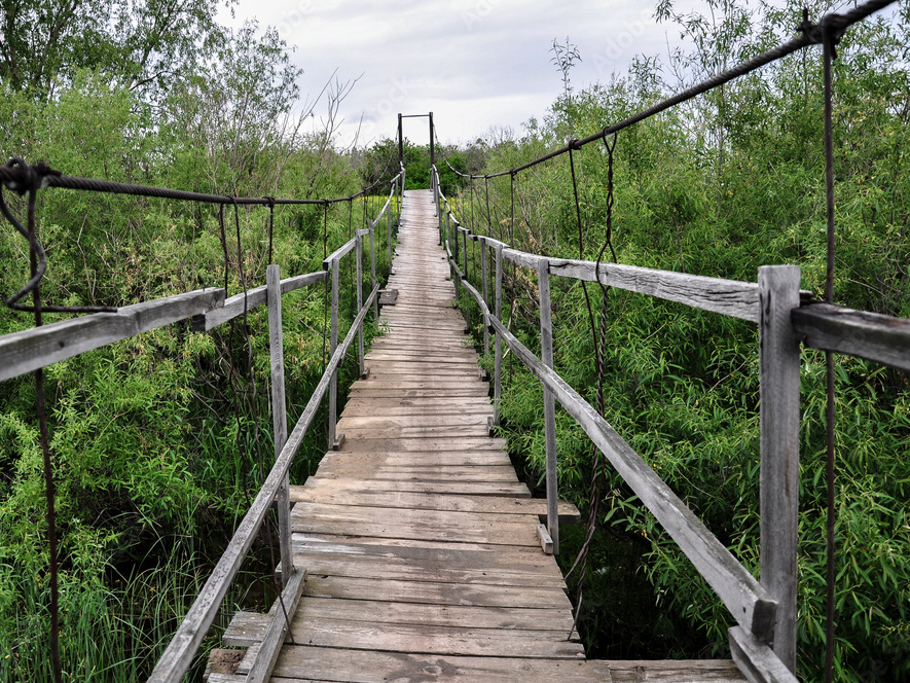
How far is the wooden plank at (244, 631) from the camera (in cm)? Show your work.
Edges: (224, 644), (271, 615)
Real size: about 18.4 cm
Size in the image = sqrt((271 - 224)^2 + (644 - 615)^2) = 55 px
Focal length: about 630 px
Depth = focal length * real size / size in the image = 630 * 18.4 / 55 = 210.8 cm
